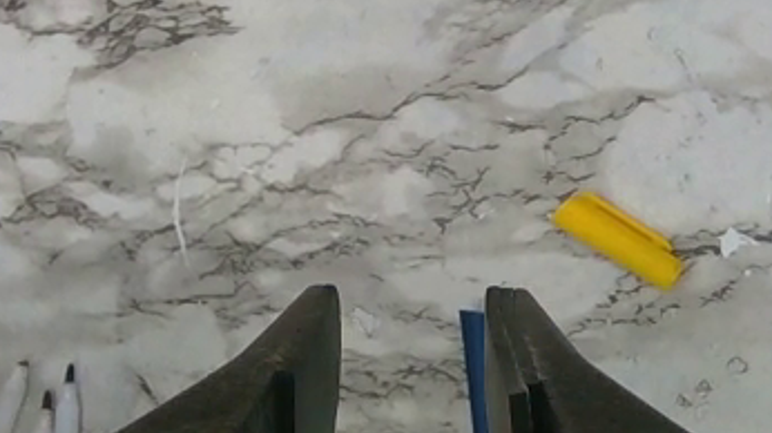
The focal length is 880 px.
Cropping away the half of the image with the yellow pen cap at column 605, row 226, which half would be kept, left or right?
left
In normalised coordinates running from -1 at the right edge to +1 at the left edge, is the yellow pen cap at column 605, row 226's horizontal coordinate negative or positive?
negative
